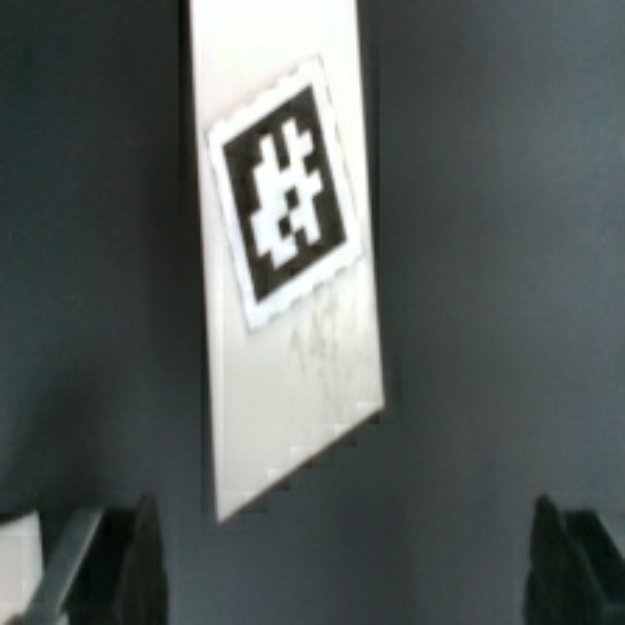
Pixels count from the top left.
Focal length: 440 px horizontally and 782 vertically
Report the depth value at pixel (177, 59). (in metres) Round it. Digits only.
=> 0.13
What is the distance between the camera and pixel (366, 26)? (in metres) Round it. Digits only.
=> 0.13
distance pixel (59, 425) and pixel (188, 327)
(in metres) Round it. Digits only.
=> 0.04
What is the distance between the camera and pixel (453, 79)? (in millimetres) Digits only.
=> 126
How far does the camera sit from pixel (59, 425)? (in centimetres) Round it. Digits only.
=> 12
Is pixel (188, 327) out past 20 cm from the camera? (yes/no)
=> no
